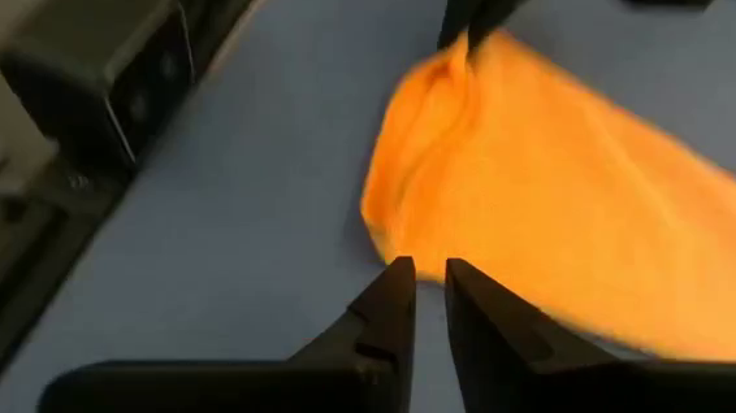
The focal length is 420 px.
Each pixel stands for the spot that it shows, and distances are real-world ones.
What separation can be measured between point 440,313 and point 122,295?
122mm

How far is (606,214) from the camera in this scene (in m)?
0.242

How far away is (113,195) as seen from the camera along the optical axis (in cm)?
15.2

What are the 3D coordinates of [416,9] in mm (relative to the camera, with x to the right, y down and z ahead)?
(30, -120, 255)

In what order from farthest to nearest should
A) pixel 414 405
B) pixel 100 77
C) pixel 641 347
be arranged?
pixel 641 347
pixel 414 405
pixel 100 77

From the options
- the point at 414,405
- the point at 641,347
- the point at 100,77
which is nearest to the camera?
the point at 100,77

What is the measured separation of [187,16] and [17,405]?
15.8 centimetres

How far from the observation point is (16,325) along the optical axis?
12.9cm

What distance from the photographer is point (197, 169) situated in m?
0.167

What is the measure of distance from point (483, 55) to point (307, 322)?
0.188 m

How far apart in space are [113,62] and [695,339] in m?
0.306

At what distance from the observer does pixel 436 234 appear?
19.6cm

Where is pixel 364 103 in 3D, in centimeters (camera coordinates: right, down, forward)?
(-0.1, -5.2, 21.2)

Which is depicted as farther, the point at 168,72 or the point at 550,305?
the point at 550,305

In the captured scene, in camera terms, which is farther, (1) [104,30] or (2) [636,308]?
(2) [636,308]

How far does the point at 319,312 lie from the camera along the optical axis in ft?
0.539

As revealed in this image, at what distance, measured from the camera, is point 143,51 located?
0.434 ft

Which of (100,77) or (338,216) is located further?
(338,216)

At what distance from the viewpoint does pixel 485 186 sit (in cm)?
21.7

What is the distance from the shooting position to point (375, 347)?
0.062 m

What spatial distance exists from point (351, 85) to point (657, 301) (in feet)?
0.689

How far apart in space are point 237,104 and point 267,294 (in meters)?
0.082

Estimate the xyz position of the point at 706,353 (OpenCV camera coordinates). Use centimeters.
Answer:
(19.6, 8.5, 23.3)
